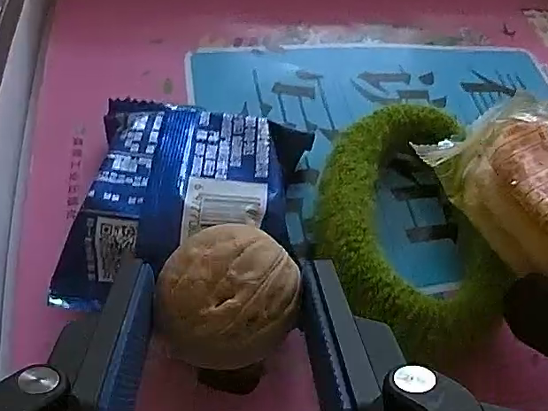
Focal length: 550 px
> To head to the blue snack packet near column 180, row 183, should the walnut near column 228, row 294 move down or up in the image?
up
> So the gripper opens to 10 millimetres. Is the walnut near column 228, row 294 narrow enough for it?
No.
> Without touching the camera, which way should the blue snack packet near column 180, row 183 be moved sideways so that it's centred horizontally in the frame?
right
